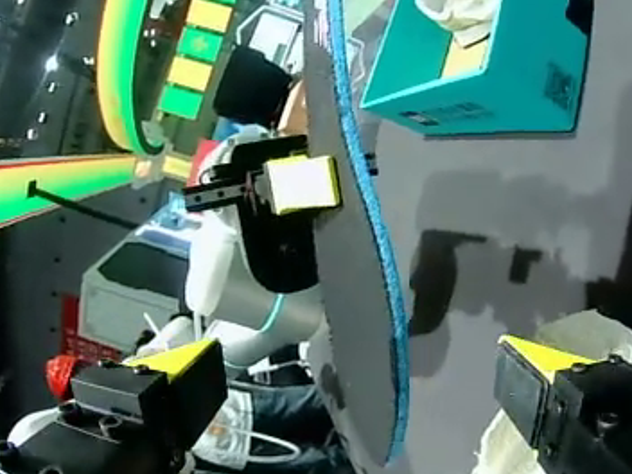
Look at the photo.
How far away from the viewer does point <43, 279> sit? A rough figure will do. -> Approx. 6.00 metres.
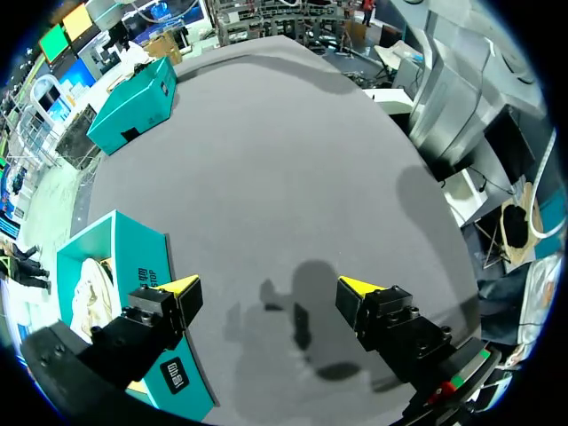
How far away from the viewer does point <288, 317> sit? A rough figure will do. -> Approx. 0.27 metres.
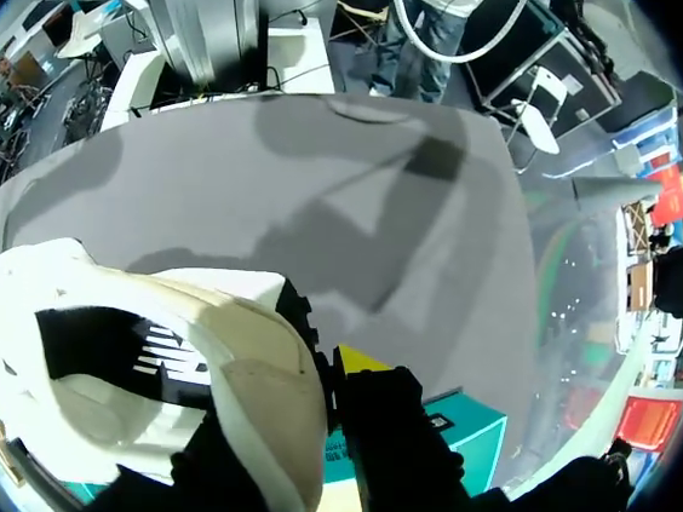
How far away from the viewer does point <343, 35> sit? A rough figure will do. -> Approx. 1.40 metres.
